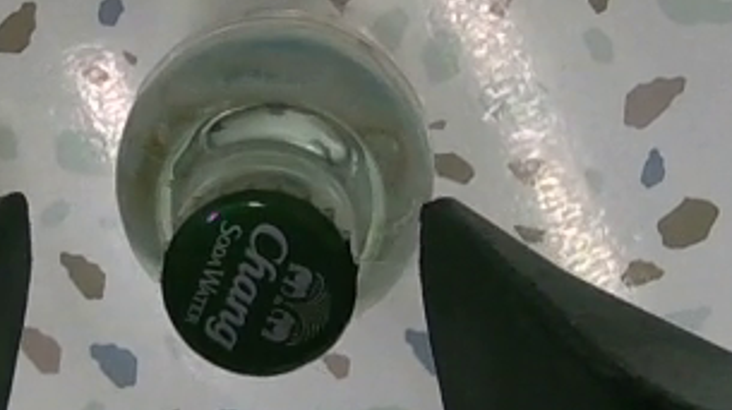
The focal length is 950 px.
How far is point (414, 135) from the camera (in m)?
0.175
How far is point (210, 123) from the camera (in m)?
0.158
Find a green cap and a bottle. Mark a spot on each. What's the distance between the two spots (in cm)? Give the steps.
Green cap: at (262, 272), depth ≈ 12.6 cm
Bottle: at (272, 164), depth ≈ 13.8 cm
Gap in the image plane ≈ 1.4 cm
Depth gap = 13.8 - 12.6 = 1.2 cm
Distance = √(gap in the image plane² + depth gap²) = √(1.4² + 1.2²) = 1.8 cm
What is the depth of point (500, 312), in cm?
10.4
